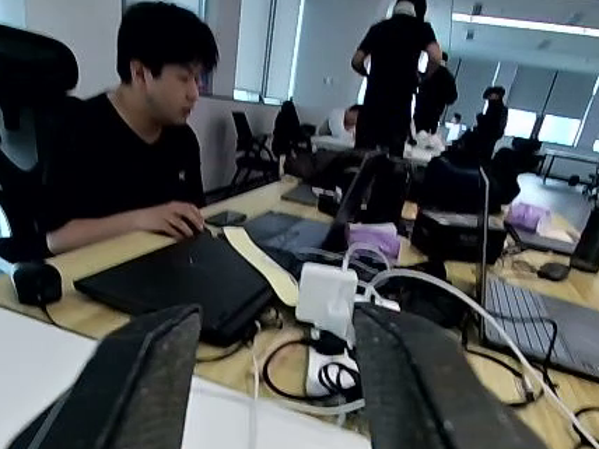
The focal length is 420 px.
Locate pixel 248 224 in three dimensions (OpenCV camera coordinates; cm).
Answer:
(-12.5, 0.1, 103.9)

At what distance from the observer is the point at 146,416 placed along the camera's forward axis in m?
0.062

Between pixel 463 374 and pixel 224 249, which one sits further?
pixel 224 249

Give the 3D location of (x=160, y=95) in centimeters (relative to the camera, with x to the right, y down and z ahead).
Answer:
(-30.8, -27.9, 97.5)

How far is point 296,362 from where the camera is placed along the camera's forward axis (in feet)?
1.705

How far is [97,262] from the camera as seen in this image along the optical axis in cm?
71.6

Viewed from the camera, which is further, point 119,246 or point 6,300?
point 119,246

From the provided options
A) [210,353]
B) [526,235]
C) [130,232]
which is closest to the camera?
[210,353]

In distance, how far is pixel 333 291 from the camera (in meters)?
0.553

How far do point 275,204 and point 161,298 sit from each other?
0.752 meters

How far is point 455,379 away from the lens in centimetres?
6.4

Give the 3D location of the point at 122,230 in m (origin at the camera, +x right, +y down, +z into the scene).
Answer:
(-0.379, 0.012, 0.899)

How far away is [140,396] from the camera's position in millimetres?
61

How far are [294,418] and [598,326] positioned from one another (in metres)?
0.656

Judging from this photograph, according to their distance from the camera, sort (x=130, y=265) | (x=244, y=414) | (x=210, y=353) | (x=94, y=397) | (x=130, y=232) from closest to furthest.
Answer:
(x=94, y=397) → (x=244, y=414) → (x=210, y=353) → (x=130, y=265) → (x=130, y=232)

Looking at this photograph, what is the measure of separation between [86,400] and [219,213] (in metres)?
1.058

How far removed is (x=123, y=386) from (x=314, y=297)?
514mm

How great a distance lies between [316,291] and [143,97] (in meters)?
0.672

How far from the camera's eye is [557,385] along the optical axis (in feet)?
1.891

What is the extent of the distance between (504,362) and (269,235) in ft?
1.789

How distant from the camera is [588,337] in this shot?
2.371 ft

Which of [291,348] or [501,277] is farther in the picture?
[501,277]

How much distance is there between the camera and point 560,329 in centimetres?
73.2
